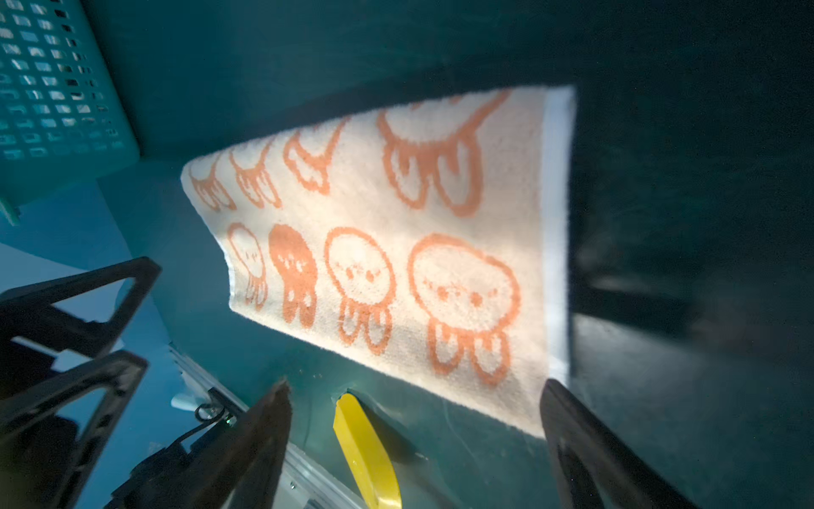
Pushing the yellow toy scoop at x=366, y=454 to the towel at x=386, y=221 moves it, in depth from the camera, closer
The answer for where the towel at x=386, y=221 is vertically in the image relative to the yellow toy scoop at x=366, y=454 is up.
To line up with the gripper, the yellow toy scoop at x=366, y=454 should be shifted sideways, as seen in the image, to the right.
